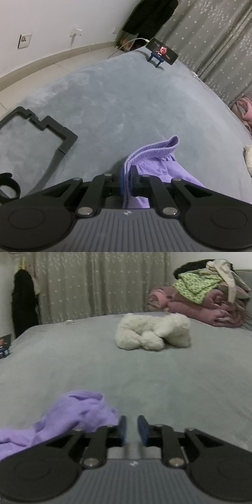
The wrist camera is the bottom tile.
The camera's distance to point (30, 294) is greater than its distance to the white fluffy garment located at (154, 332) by 0.94 metres.
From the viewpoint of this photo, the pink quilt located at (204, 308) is 0.91 metres away.
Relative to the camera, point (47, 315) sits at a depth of 1.89 metres.
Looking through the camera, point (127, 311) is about 2.20 metres away.
